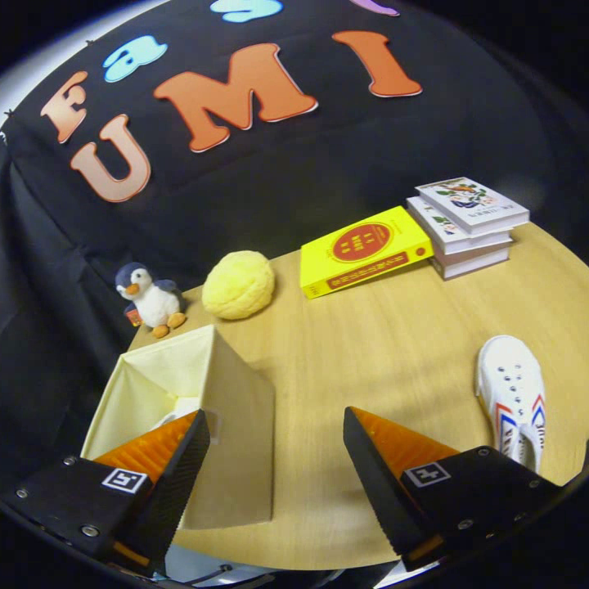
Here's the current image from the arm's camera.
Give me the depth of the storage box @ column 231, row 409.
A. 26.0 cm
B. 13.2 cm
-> A
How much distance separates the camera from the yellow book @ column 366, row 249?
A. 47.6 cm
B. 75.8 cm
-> A
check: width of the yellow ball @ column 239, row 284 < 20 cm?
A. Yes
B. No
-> A
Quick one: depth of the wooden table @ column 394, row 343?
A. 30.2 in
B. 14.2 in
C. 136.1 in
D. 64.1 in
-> B
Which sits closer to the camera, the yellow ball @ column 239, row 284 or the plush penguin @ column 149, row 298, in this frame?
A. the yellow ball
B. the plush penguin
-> A
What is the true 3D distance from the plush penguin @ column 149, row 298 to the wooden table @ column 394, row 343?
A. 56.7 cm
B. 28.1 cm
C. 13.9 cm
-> A
